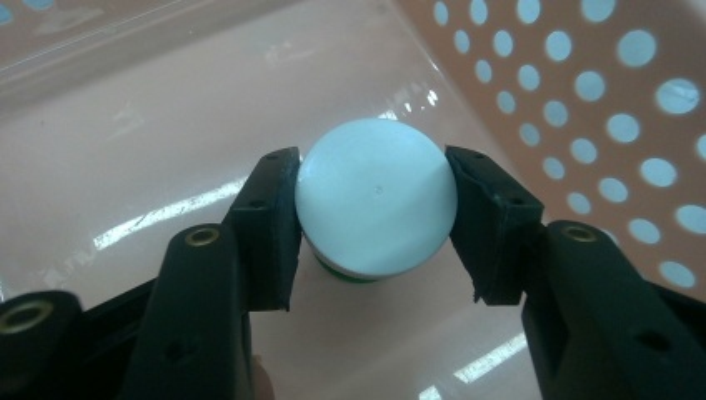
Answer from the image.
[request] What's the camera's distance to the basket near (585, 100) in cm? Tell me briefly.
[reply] 10.6cm from the camera.
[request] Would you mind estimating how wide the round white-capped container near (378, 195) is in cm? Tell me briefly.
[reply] About 3.8cm across.
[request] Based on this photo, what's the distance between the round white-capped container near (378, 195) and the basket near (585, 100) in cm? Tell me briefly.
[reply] I get 7.3cm.
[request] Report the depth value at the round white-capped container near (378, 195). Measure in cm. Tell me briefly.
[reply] The round white-capped container near (378, 195) sits about 8.2cm away.
